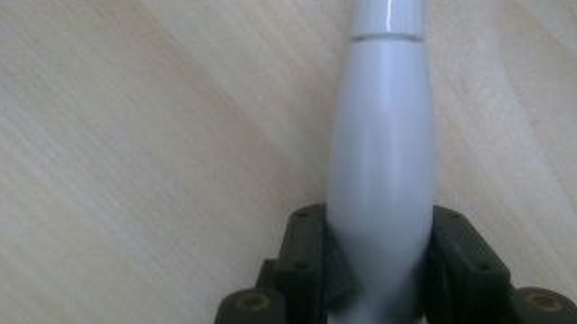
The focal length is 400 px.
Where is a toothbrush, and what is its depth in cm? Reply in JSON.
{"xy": [381, 167], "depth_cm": 7.6}
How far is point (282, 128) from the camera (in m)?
0.11
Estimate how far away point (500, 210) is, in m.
0.11
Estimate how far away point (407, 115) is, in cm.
7.5
